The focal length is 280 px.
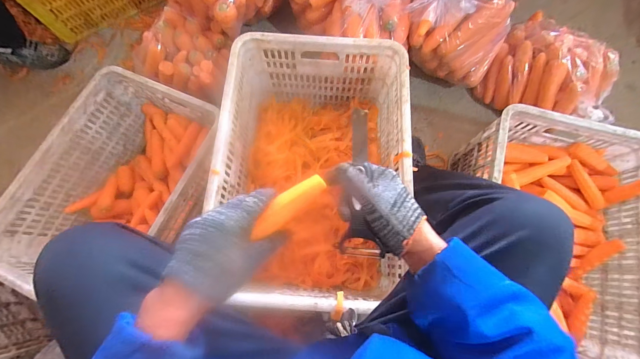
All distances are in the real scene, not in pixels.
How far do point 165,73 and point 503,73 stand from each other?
3.468ft

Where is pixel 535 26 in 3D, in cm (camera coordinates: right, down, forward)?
(67.9, -48.3, 87.8)

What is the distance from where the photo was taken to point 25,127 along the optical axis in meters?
1.00

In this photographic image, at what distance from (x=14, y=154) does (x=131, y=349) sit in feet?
3.93

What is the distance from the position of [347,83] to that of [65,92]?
0.98 meters

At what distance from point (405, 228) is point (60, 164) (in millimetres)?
842

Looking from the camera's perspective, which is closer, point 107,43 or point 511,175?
point 511,175

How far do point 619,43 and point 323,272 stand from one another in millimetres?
1589

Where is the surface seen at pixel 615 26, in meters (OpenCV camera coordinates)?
(1.286, -0.666, 1.214)

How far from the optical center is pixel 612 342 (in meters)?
0.60

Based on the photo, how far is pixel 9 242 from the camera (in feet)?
2.12

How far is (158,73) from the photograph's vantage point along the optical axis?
2.751 ft

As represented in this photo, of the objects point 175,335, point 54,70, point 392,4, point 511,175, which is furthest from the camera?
point 54,70

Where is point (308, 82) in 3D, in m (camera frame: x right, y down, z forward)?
(-0.034, -0.292, 0.841)

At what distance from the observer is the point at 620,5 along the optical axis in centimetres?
124.8

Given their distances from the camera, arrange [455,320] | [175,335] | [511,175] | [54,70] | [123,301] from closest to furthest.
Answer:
[175,335] < [455,320] < [123,301] < [511,175] < [54,70]

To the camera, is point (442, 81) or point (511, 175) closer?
point (511, 175)

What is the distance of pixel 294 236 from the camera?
729 mm

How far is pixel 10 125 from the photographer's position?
3.293 ft

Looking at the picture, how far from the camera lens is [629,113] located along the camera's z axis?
1.02m

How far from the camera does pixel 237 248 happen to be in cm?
30.6

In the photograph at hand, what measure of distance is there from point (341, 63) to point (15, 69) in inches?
46.16

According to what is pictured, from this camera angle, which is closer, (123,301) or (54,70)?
(123,301)
